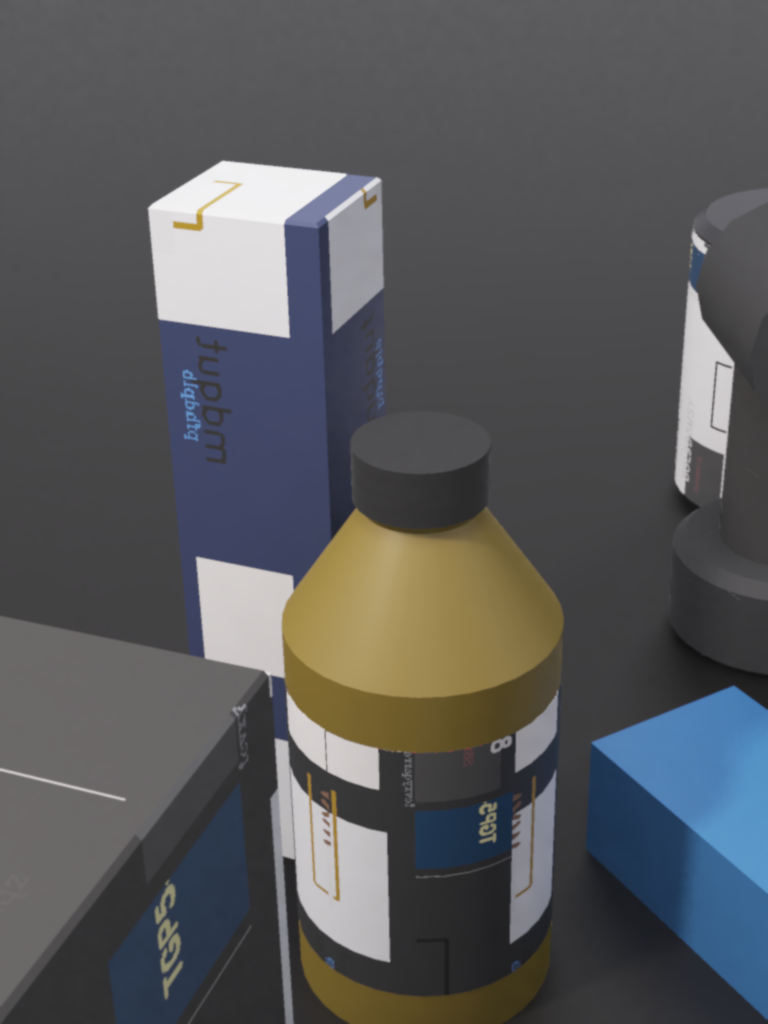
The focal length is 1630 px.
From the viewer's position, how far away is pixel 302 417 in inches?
14.88

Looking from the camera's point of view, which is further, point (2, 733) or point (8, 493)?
point (8, 493)

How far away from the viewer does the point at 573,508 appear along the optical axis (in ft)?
2.031

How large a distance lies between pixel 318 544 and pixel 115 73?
0.919m

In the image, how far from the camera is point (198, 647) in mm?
424

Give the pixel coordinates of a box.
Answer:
(265, 393)

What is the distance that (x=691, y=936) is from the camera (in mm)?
413

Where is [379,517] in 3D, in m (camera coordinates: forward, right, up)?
(0.343, -0.001, -0.001)

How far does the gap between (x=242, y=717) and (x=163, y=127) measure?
3.044ft

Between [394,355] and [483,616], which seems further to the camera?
[394,355]

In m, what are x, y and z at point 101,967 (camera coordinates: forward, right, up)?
(0.192, -0.033, -0.054)

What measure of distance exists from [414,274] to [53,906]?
0.679 metres

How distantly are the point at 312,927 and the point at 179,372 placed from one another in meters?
0.137

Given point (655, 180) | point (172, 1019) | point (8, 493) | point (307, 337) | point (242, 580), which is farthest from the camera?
point (655, 180)

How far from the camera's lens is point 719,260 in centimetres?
49.7

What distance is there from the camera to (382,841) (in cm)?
36.1

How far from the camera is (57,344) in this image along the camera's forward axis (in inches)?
30.29

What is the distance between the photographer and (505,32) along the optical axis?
1.321 metres
